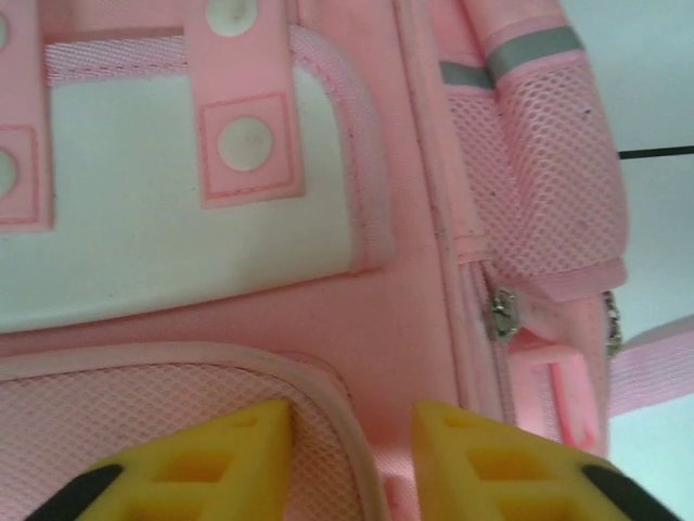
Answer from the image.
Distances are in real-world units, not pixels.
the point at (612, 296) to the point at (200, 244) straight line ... 0.142 m
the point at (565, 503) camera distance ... 0.057 m
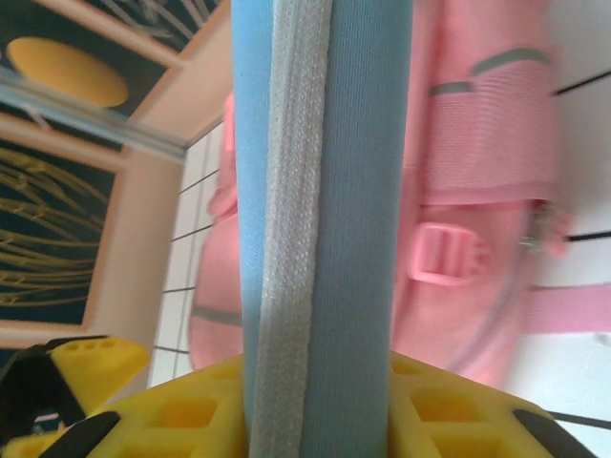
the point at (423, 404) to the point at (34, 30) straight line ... 0.725 m
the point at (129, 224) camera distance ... 0.767 m
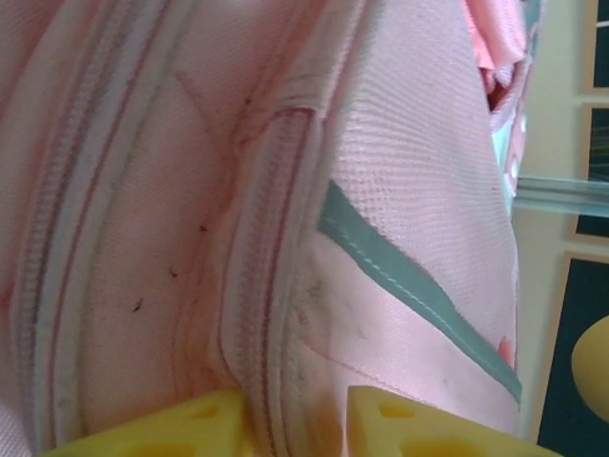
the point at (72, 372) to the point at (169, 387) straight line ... 0.018 m
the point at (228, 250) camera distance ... 0.088 m
